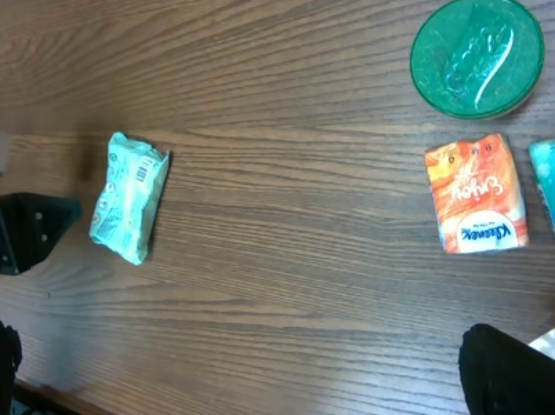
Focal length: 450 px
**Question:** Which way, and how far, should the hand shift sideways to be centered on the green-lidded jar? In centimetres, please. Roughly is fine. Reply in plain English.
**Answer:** It comes to 12 centimetres to the right.

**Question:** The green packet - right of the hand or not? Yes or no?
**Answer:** No

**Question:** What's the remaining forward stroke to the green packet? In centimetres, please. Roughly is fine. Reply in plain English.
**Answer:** That'd be 35 centimetres.

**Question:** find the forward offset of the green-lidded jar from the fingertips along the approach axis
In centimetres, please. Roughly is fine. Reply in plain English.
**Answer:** About 17 centimetres.

